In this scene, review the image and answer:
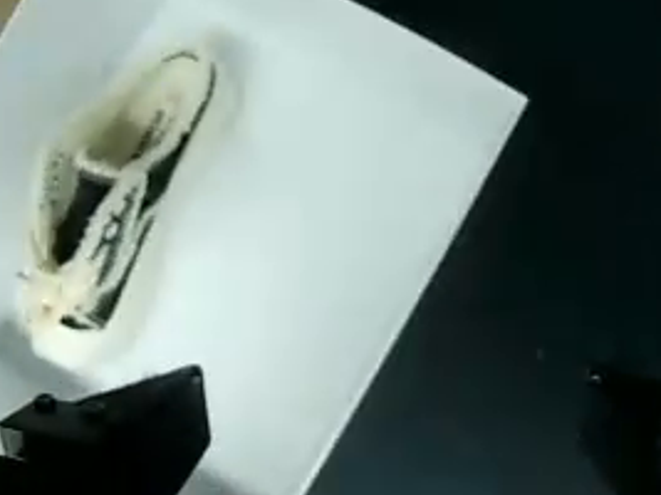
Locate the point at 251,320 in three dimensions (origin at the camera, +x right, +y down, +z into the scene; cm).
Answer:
(-5.7, 5.3, 37.3)

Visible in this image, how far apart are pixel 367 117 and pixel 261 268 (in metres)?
0.131

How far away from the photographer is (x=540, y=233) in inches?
14.08

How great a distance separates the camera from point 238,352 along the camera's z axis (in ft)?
1.229

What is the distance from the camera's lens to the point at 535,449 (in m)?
0.360

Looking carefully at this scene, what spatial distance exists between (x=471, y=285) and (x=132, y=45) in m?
0.319

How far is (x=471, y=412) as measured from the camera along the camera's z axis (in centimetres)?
36.5

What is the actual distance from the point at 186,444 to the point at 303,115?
11.73 inches

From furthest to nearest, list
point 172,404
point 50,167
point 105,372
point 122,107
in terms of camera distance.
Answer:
point 105,372 → point 122,107 → point 50,167 → point 172,404

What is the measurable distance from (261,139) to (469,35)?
17.4 cm

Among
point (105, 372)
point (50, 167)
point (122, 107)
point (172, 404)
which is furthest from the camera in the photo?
point (105, 372)

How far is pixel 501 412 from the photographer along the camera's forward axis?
363 millimetres

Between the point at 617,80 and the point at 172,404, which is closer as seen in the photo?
the point at 172,404

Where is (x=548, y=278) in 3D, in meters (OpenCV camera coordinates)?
(0.157, 0.025, 0.358)

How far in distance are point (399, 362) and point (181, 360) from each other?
161 mm

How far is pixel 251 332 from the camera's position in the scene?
373 mm

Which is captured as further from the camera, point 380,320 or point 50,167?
point 380,320

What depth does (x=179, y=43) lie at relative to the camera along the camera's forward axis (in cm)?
37.8

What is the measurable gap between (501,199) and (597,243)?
8.3 cm

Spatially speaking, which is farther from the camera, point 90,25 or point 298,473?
point 298,473

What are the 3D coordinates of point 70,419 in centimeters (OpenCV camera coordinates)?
(-4.6, 3.1, 8.0)

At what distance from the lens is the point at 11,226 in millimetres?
344

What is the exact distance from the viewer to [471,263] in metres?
0.363
